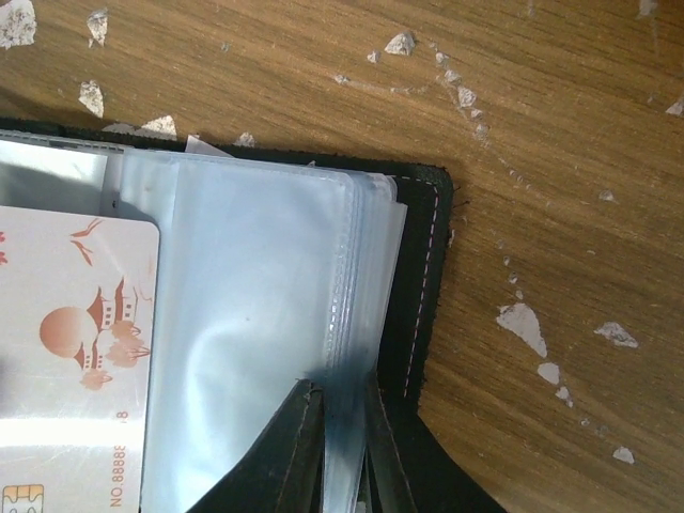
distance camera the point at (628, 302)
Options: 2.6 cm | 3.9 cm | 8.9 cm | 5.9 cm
8.9 cm

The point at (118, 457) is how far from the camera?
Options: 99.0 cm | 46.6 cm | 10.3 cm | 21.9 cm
10.3 cm

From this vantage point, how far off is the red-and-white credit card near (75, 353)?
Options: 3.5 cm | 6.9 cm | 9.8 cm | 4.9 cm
9.8 cm

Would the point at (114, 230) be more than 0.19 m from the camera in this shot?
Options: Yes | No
No

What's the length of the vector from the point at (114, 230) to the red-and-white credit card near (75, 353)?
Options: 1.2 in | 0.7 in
1.2 in

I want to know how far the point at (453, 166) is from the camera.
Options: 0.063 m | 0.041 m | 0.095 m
0.095 m

